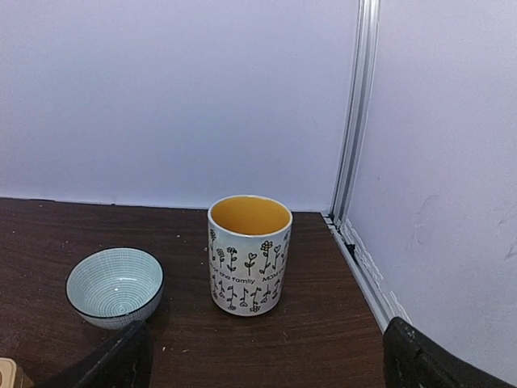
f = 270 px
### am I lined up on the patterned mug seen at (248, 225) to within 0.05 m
Nope.

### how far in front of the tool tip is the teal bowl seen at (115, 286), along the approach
0.16 m.

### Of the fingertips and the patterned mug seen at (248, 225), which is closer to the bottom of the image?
The fingertips.

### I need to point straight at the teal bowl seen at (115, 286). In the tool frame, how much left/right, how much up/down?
0.18 m left; 0.13 m down.

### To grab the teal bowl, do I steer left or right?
Left.

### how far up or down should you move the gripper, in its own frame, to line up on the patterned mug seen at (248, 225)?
0.08 m down.

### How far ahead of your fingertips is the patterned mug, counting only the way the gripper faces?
0.22 m.

